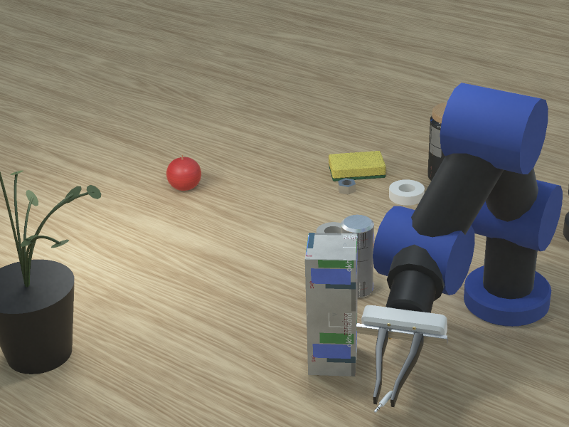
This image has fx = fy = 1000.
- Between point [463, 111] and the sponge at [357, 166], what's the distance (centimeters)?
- 67 cm.
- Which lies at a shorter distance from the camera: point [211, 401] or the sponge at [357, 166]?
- Point [211, 401].
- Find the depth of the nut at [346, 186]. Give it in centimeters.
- 195 cm.
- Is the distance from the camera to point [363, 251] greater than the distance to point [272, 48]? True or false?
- False.
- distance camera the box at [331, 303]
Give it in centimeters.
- 142 cm.
